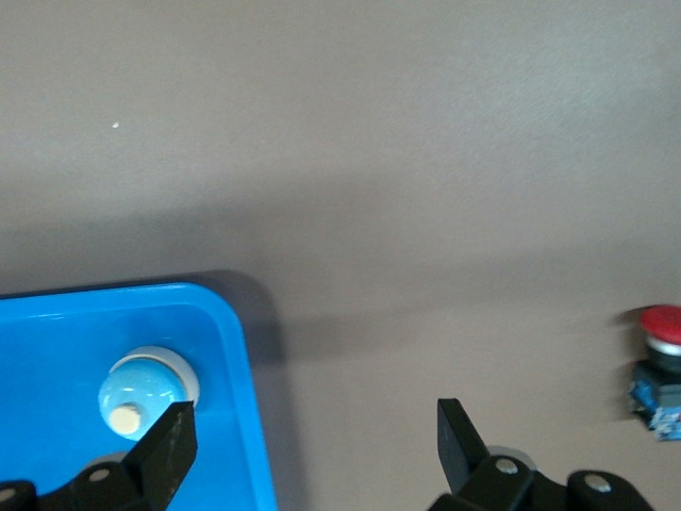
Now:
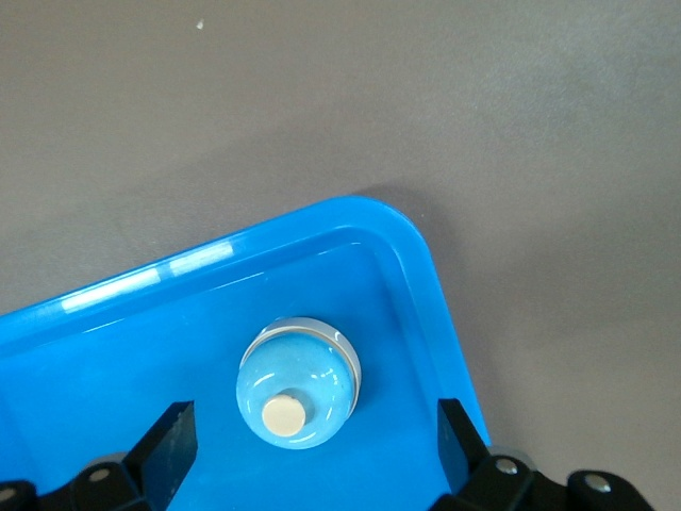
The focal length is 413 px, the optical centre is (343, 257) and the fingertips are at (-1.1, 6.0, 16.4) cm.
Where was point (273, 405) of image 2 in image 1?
[119, 411]
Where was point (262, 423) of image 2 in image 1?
[110, 421]
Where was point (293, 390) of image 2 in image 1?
[134, 403]
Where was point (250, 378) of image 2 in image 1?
[109, 388]
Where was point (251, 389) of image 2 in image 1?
[108, 396]
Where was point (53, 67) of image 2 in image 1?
out of view
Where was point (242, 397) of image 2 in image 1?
[101, 399]
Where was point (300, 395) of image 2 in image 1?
[139, 407]
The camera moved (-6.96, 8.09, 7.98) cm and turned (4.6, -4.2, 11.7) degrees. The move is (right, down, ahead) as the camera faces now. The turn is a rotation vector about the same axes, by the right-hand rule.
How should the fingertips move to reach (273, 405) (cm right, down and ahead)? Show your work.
In image 1: (119, 411)
Lens distortion: small
Corrected for the turn = (119, 411) rotated by (-4.6, 4.2, -11.7) degrees = (188, 484)
Shift in x = 188 - 273 = -85 px
Pixels from centre = 188 - 343 = -155 px
Depth = (focal length × move right - pixels from centre × move ahead) / shift = (413 × (-6.96) - (-155) × 7.98) / (-85) = (-2874.48 - (-1236.9)) / (-85) = -1637.58 / (-85) = 19.3 cm
Right of the camera = (x - centre x) × depth / focal length = (273 - 343) × 19.3 / 413 = -3.3 cm
Down from the camera = (y - centre y) × depth / focal length = (405 - 257) × 19.3 / 413 = 6.9 cm
From the fingertips = (right, down, depth) - fingertips = (-3.3, 6.9, 19.3) - (-1.1, 6.0, 16.4) = (-2.2, 0.9, 2.9) cm
Between the fingers? no
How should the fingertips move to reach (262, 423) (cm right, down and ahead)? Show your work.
In image 1: (110, 421)
Lens distortion: small
Corrected for the turn = (110, 421) rotated by (-4.6, 4.2, -11.7) degrees = (181, 496)
Shift in x = 181 - 262 = -81 px
Pixels from centre = 181 - 343 = -162 px
Depth = (focal length × move right - pixels from centre × move ahead) / shift = (413 × (-6.96) - (-162) × 7.98) / (-81) = (-2874.48 - (-1292.76)) / (-81) = -1581.72 / (-81) = 19.5 cm
Right of the camera = (x - centre x) × depth / focal length = (262 - 343) × 19.5 / 413 = -3.8 cm
Down from the camera = (y - centre y) × depth / focal length = (423 - 257) × 19.5 / 413 = 7.8 cm
From the fingertips = (right, down, depth) - fingertips = (-3.8, 7.8, 19.5) - (-1.1, 6.0, 16.4) = (-2.7, 1.8, 3.1) cm
Between the fingers? no
